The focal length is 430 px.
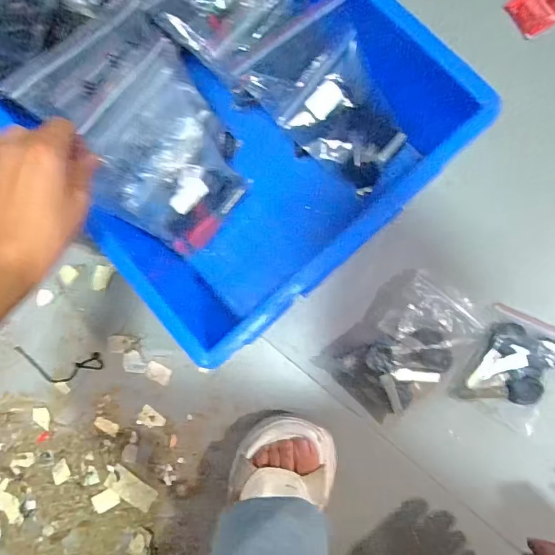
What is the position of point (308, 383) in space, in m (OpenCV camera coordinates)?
(0.033, 0.113, 0.458)

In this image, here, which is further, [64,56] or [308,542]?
[64,56]

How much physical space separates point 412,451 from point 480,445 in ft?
0.218

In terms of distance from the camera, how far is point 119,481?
1.583ft

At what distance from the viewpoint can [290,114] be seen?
0.387 meters

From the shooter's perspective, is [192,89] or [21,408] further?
[21,408]

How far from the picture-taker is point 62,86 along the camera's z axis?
0.364 m

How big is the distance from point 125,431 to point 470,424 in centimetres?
37.1

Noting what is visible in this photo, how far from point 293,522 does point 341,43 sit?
368mm

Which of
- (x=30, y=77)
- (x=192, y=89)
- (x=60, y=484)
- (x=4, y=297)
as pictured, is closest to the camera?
(x=4, y=297)

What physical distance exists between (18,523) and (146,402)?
20.7cm

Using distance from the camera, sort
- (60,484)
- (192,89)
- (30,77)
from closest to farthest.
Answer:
(30,77)
(192,89)
(60,484)

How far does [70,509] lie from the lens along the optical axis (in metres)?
0.486

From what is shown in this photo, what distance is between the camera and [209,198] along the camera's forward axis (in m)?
0.429

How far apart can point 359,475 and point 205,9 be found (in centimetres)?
47.3

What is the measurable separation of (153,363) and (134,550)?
0.205m

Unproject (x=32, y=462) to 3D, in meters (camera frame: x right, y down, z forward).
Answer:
(-0.280, 0.212, 0.492)

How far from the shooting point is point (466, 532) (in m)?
0.427

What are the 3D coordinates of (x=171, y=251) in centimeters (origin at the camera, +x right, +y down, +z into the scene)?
(-11.2, -2.7, 45.2)

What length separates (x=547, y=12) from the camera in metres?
0.433

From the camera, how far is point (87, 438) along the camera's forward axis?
49.2 centimetres

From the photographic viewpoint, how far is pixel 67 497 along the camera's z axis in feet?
1.591
